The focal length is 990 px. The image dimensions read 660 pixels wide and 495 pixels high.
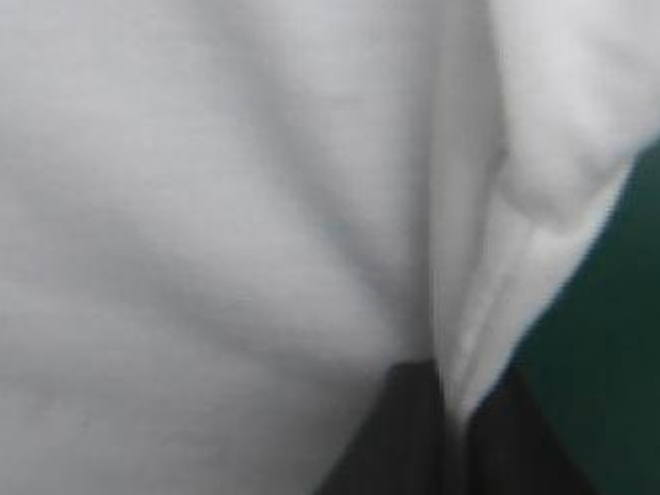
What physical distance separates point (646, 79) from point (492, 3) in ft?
0.065

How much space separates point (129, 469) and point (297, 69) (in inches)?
2.37

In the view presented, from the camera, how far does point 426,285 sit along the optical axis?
122 millimetres

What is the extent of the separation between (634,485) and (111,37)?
0.291 feet

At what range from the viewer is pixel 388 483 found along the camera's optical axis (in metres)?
0.091

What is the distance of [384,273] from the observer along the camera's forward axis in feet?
0.400

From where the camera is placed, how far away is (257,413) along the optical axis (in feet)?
0.436

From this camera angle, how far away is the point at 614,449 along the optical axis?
132mm

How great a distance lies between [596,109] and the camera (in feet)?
0.350

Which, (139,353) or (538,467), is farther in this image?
(139,353)

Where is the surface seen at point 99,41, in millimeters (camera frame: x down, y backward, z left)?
(-24, -118, 27)

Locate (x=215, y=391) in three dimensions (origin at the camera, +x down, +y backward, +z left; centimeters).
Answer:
(1.9, -13.3, 1.5)

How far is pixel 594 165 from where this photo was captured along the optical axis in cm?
10.7

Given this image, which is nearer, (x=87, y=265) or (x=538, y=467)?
(x=538, y=467)

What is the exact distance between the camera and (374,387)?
12.8cm

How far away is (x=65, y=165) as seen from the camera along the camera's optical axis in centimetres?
12.3

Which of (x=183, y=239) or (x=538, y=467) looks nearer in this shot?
(x=538, y=467)

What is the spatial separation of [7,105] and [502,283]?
62 millimetres

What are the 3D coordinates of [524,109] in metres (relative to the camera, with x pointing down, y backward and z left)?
(-0.015, -0.106, -0.021)

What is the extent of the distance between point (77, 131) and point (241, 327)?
3.1cm

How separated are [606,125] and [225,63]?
0.044 metres
